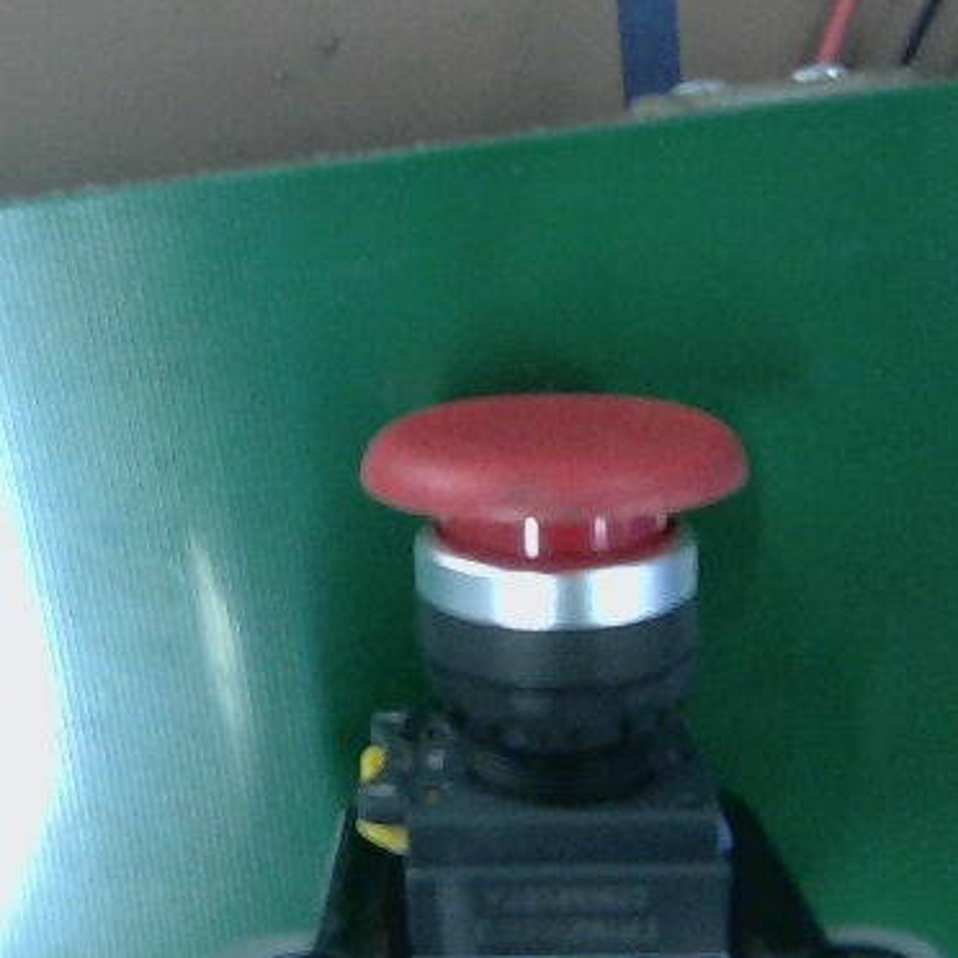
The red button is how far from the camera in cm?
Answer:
Depth: 12.4 cm.
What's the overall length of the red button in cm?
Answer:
I'd put the red button at 4.1 cm.
